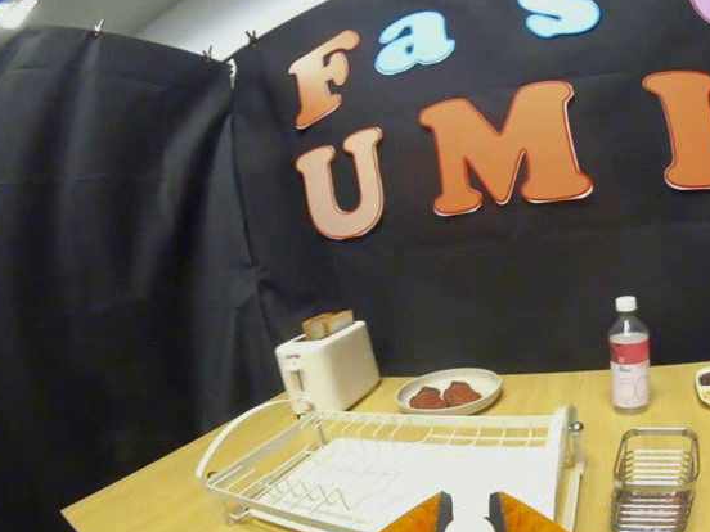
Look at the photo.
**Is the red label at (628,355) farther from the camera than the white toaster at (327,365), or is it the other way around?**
The white toaster is the farther one.

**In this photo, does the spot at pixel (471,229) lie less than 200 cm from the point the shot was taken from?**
Yes.

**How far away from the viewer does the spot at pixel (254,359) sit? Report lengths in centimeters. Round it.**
Roughly 114 cm.

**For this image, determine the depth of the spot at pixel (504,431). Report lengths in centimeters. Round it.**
51 cm.

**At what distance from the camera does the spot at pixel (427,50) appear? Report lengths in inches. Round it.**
Depth: 36 in.

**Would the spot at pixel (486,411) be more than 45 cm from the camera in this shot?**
Yes.

